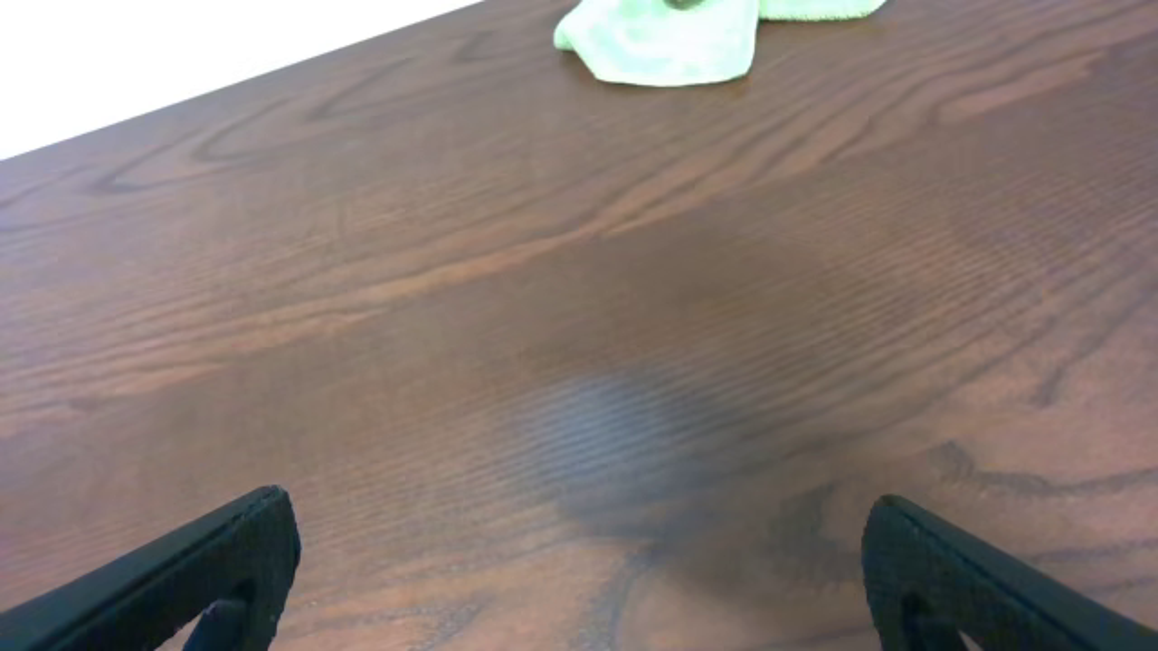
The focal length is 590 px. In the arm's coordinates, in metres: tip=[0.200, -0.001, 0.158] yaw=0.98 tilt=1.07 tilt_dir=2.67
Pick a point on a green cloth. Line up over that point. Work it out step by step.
Green cloth: at (645, 44)
Going straight down, the gripper lands: below the image
Gap right in the image ≈ 0.021 m
Gap up in the image ≈ 0.403 m
Image right, in the arm's axes = (cos(yaw), sin(yaw)) = (cos(0.98), sin(0.98)) = (0.557, 0.830)
Image up, in the arm's axes = (-sin(yaw), cos(yaw)) = (-0.830, 0.557)
Move = gap right · image right + gap up · image up = 0.021 · (0.557, 0.830) + 0.403 · (-0.830, 0.557) = (-0.323, 0.242) m
Target = tip + move = (0.200, -0.001) + (-0.323, 0.242) = (-0.123, 0.241) m
Length of the move = √((-0.323)² + 0.242²) = 0.404 m
Lined up already (within 0.02 m)? 0.404 ≥ 0.02, so no
